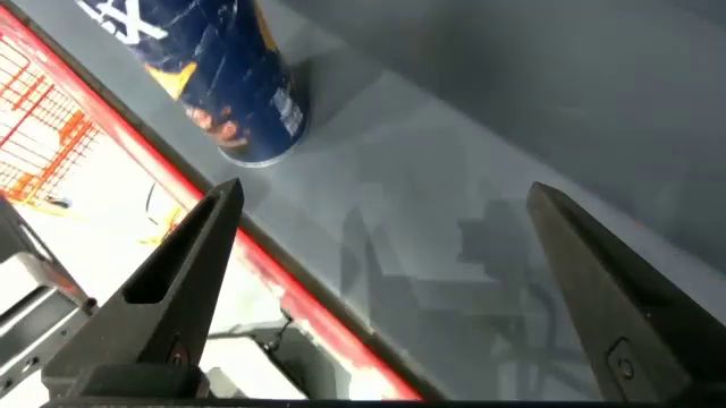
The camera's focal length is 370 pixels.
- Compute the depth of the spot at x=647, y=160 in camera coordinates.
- 225 mm
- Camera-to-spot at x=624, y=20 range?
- 262 mm
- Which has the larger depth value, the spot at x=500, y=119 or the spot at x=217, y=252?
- the spot at x=500, y=119
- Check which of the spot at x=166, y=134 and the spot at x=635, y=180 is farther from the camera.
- the spot at x=166, y=134
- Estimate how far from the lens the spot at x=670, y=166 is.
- 222 mm
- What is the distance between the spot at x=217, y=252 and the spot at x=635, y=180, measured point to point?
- 239 mm
